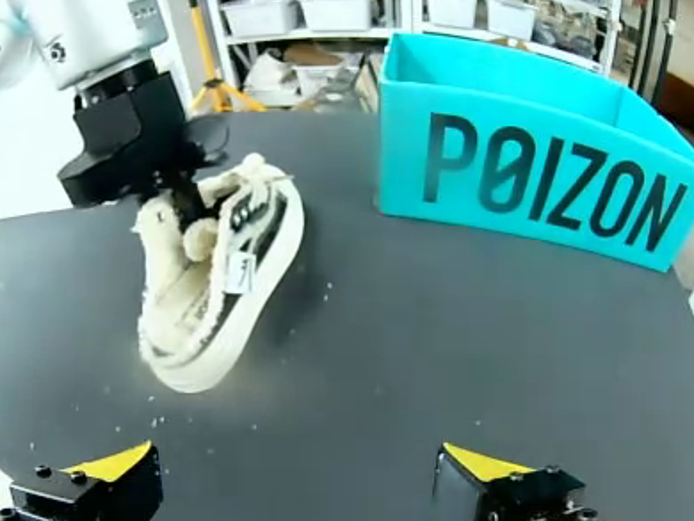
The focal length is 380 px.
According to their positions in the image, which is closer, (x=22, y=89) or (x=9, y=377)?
(x=9, y=377)

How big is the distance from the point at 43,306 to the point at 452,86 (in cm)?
65.5

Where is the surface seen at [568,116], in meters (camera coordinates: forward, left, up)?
(0.289, -0.208, 0.141)

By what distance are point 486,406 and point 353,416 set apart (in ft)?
0.343

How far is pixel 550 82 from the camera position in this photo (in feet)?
1.608

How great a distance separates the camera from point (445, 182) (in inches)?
14.75

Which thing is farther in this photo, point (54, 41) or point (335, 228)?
point (335, 228)

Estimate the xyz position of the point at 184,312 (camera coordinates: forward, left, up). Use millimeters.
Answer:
(281, 131, -39)

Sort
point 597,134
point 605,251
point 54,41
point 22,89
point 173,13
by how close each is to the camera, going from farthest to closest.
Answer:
point 173,13
point 22,89
point 605,251
point 597,134
point 54,41

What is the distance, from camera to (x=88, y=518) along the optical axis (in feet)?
0.165

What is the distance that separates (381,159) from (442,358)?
203 mm

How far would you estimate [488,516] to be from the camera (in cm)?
6.9

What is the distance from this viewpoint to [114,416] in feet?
0.814

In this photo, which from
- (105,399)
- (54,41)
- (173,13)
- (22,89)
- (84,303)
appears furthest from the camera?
(173,13)

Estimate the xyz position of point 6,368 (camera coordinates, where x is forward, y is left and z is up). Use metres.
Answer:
(0.274, 0.373, -0.104)

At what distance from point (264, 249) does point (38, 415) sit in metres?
0.273

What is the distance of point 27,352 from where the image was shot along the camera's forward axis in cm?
29.0

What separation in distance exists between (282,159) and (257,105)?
1793mm

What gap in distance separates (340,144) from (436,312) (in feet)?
1.059

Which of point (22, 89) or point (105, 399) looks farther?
point (22, 89)

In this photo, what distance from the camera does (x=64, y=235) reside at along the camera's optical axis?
0.433m

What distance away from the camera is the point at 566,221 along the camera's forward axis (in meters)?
0.365

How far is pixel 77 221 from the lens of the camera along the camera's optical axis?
455 millimetres
